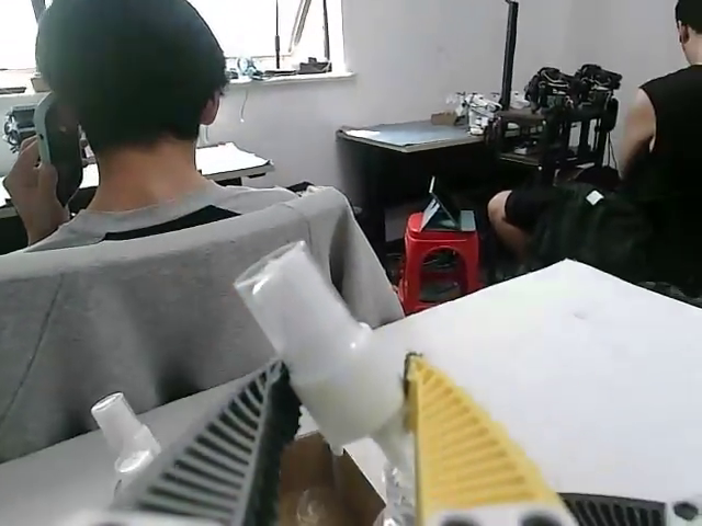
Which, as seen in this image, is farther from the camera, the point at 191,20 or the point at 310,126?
the point at 310,126

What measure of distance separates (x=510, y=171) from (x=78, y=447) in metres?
1.964

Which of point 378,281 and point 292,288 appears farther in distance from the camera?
point 378,281

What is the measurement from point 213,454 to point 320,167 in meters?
2.387

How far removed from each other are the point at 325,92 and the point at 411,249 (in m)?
0.982

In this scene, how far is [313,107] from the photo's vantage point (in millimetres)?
2312

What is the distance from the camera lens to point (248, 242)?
51.1 centimetres

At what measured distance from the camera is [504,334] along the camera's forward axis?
606 mm

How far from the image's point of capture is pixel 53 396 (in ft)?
1.645

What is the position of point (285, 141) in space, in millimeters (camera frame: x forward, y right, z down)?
(2309, -315, -564)

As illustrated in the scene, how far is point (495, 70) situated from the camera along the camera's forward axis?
2685 mm

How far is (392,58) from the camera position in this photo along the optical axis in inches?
94.75

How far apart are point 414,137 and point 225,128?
2.703 feet

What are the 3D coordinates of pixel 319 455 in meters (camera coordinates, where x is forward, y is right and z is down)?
(0.400, -0.027, 0.155)

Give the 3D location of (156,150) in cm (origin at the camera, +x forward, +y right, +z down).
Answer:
(53.8, -21.3, -12.1)

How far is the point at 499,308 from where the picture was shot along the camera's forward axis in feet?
2.202

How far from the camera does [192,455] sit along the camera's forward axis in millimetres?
88

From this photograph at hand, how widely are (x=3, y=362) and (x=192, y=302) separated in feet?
0.591

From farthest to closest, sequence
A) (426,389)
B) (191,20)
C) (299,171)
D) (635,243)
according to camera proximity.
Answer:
(299,171), (635,243), (191,20), (426,389)

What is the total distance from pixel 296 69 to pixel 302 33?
154 millimetres

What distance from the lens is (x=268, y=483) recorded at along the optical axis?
0.295 feet

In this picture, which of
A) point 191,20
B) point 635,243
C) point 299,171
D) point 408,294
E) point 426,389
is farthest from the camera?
point 299,171
